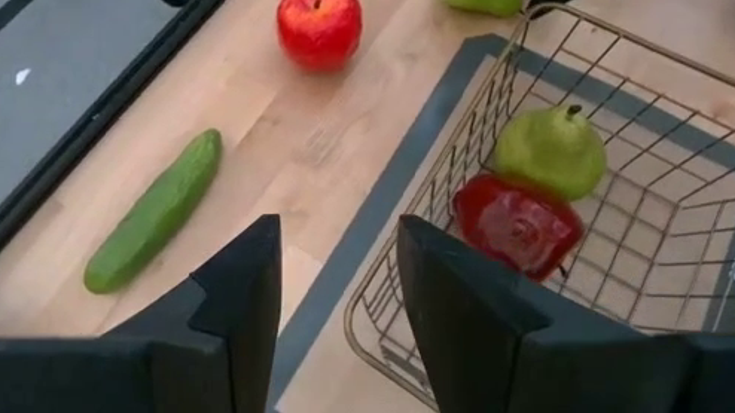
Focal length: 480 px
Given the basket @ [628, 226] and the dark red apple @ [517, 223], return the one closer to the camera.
the dark red apple
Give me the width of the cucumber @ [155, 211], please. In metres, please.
about 0.043 metres
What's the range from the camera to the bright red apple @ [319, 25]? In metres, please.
about 0.409 metres
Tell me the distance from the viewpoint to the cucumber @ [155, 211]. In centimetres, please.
about 39.2 centimetres
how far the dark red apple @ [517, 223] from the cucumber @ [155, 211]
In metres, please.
about 0.276 metres
